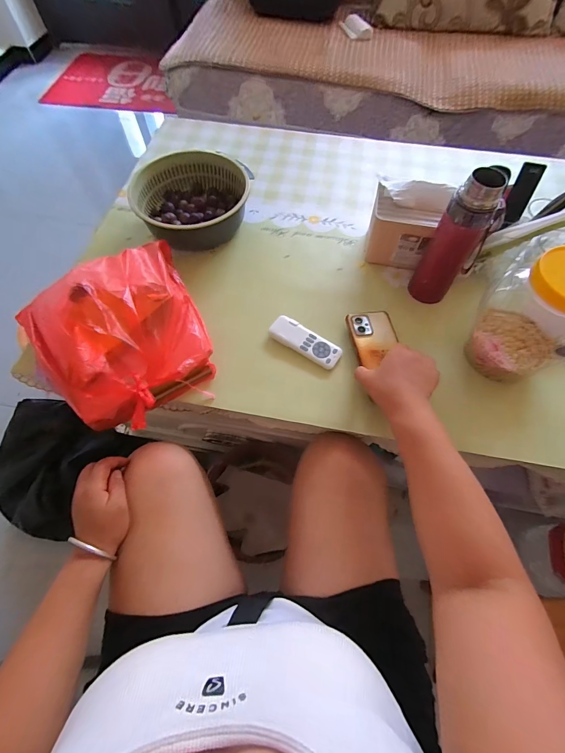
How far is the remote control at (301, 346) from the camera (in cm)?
57.8
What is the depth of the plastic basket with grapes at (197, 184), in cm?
71.1
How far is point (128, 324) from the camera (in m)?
0.48
